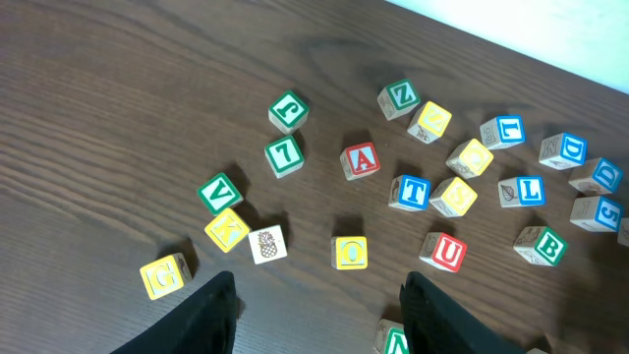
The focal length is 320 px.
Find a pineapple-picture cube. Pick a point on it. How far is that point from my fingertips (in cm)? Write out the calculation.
Where the fingertips would meet: pixel (313, 290), depth ≈ 9.5 cm
Pineapple-picture cube: pixel (265, 239), depth ≈ 29.4 cm
Forward = object depth - fingertip depth = 29.4 - 9.5 = 19.9 cm
Right of the fingertips ≈ -4.6 cm
Down from the fingertips ≈ 2.3 cm
Total distance = √(forward² + right² + down²) = √(19.9² + (-4.6)² + 2.3²) = 20.6 cm
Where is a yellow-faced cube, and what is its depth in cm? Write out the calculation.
Location: (470, 158)
Opposite edges: (457, 172), (484, 145)
Apparent size = √((484 - 457)² + (172 - 145)²) = 38 px
Real size ≈ 3.9 cm
Distance from the camera = focal length × real size / apparent size = 320 × 3.9 / 38 = 32.8 cm
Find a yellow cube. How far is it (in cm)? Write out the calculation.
Location: (228, 229)
Opposite edges: (214, 242), (239, 218)
Apparent size = √((239 - 214)² + (242 - 218)²) = 35 px
Real size ≈ 3.1 cm
Distance from the camera = focal length × real size / apparent size = 320 × 3.1 / 35 = 28.3 cm
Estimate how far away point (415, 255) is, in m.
0.340
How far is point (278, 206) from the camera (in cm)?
33.1
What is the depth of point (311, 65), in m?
0.362
